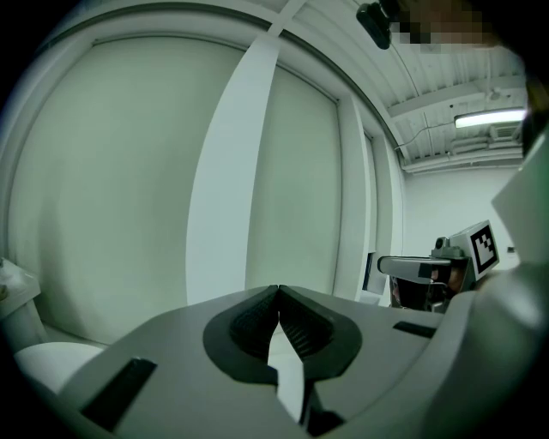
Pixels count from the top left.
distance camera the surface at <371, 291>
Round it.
135 cm.

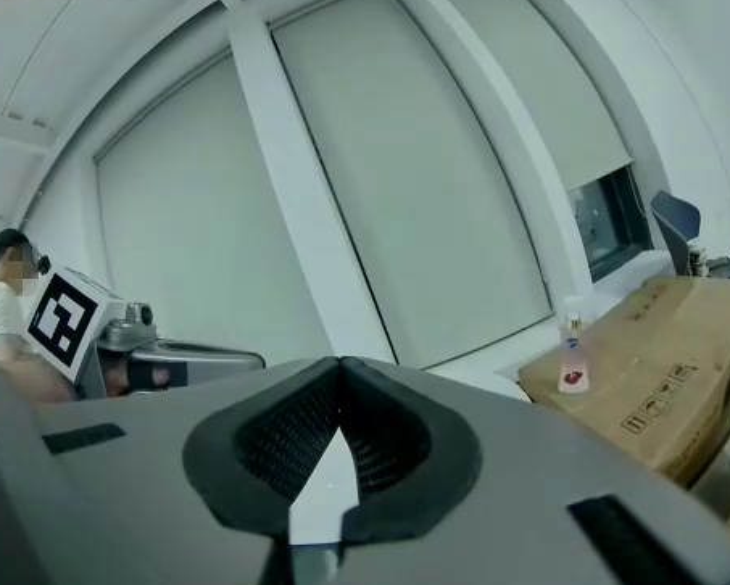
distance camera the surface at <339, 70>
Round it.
93 cm.

